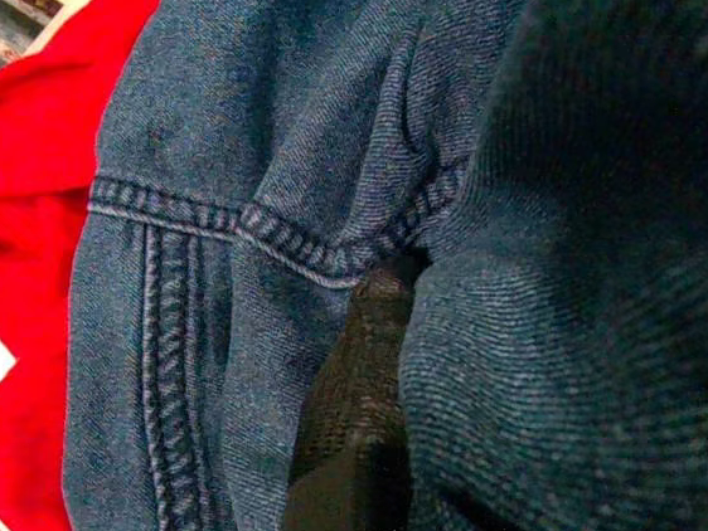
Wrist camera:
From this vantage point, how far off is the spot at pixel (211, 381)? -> 10.9 cm.
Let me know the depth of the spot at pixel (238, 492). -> 9.4 cm.
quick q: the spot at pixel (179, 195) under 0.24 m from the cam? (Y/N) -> Y.
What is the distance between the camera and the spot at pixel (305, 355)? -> 9.7 cm.
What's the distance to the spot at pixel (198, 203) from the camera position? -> 11.4 cm.
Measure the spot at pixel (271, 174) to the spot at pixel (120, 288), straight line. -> 4.2 cm.
